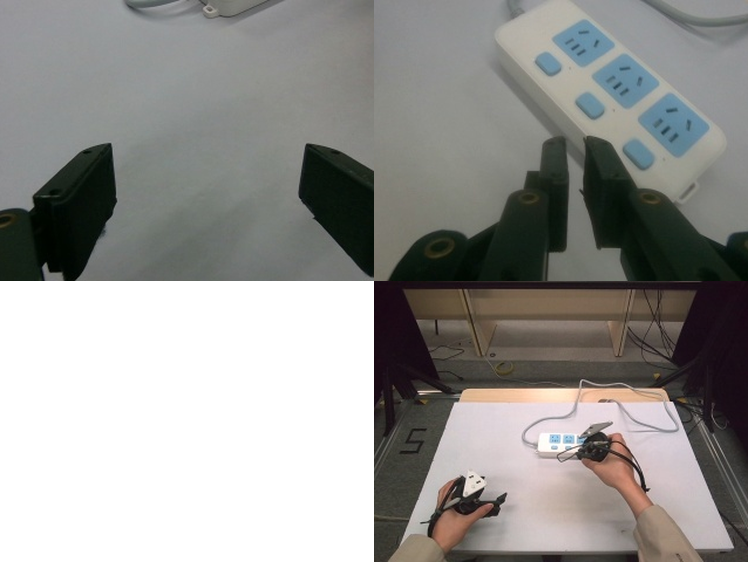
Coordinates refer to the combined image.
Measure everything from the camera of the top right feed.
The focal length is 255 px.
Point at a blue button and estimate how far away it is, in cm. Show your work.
Location: (637, 156)
Edges: (627, 143), (651, 165)
Span in pixels = √((651 - 627)² + (165 - 143)²) = 33 px
Real span ≈ 1.9 cm
Depth = focal length × real span / span in pixels = 255 × 1.9 / 33 = 14.7 cm
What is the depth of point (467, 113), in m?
0.190
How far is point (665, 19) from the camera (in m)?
0.238
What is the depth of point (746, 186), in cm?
17.6
